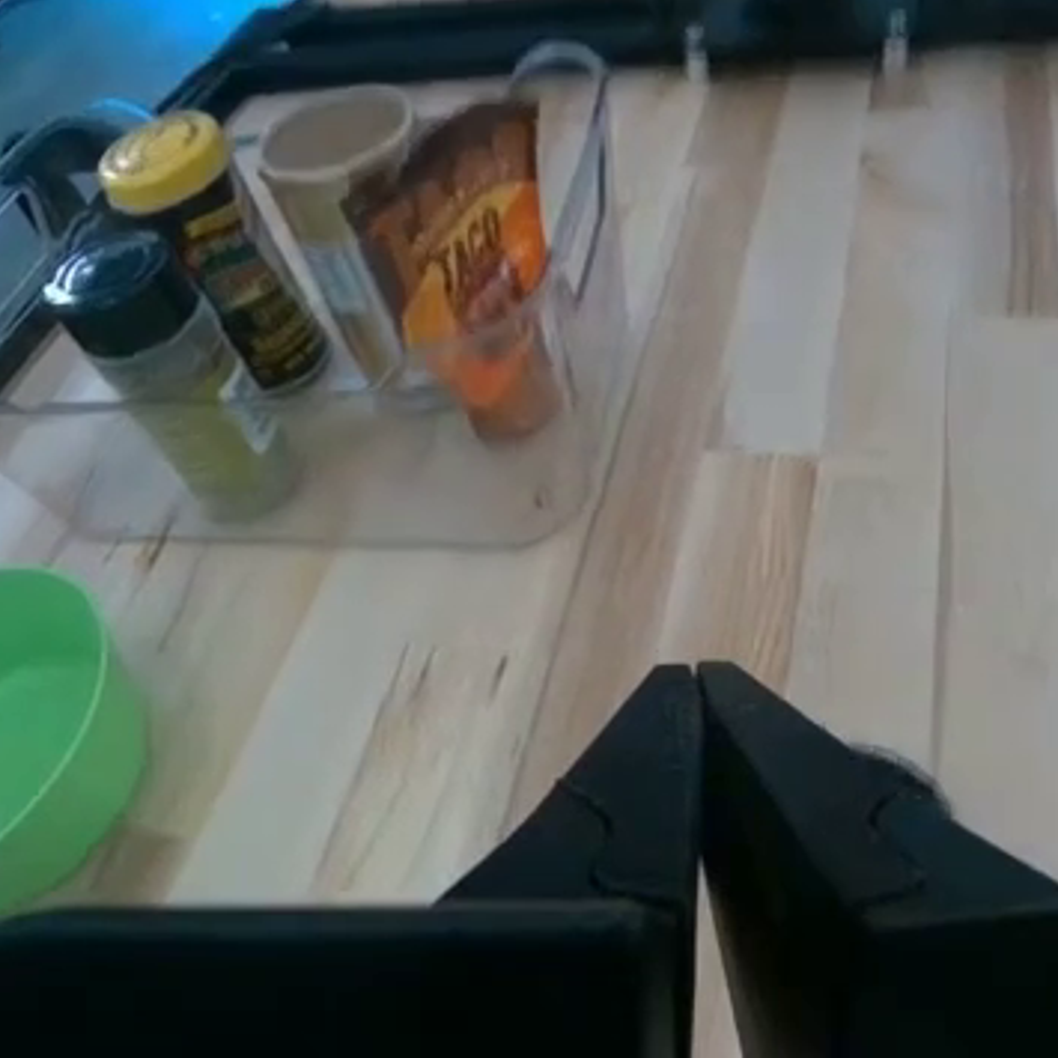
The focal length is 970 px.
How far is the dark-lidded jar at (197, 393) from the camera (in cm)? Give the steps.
Real size ~ 10.9 cm
Edge pixels: (79, 240), (280, 499)
Size in the image = sqrt((280 - 79)**2 + (499 - 240)**2) = 328 px
Distance from the camera = focal length * real size / size in the image = 970 * 10.9 / 328 = 32.2 cm
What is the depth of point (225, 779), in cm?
31.6
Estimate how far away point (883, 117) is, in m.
0.485
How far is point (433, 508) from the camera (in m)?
0.345
